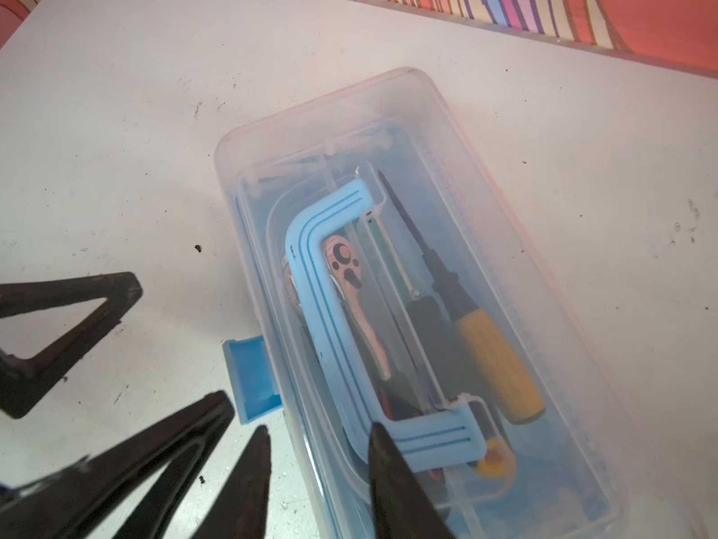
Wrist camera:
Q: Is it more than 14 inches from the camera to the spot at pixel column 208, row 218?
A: no
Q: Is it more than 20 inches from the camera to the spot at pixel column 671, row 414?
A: no
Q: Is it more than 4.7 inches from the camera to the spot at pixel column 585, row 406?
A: yes
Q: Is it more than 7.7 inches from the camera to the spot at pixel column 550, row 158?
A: yes
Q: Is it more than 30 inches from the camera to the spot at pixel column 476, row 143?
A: no
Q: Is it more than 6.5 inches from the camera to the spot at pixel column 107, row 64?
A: yes
